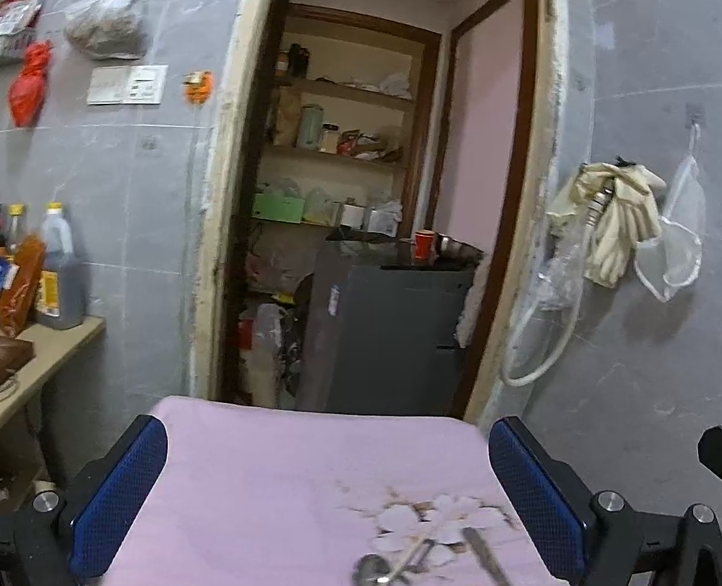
pixel (525, 234) distance to camera = 87.8 centimeters
pixel (544, 26) observed depth = 75.3 centimeters
pixel (311, 27) distance to camera = 174.6 centimeters
pixel (196, 300) camera distance = 76.0 centimeters
